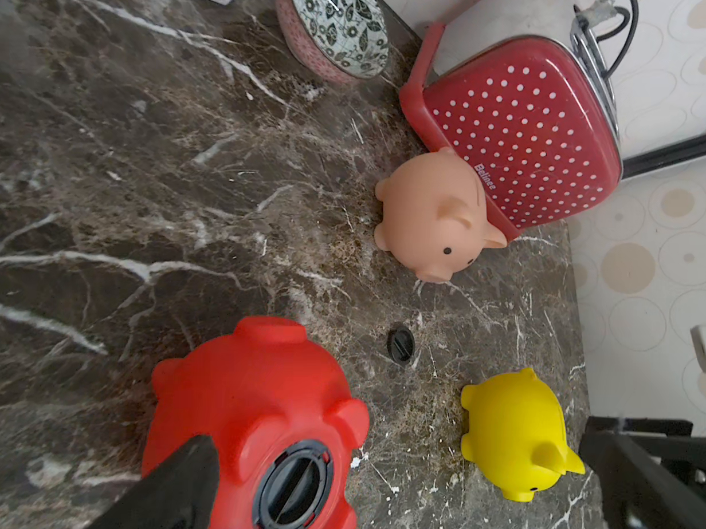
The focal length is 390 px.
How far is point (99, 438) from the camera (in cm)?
20.7
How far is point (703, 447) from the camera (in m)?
0.22
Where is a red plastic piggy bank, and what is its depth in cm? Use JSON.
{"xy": [258, 390], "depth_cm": 18.1}
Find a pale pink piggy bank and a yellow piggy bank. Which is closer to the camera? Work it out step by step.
Pale pink piggy bank: at (433, 230), depth ~ 34.2 cm
Yellow piggy bank: at (513, 442), depth ~ 39.2 cm
Depths: 34.2 < 39.2
Closer to the camera: pale pink piggy bank
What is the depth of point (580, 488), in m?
0.65
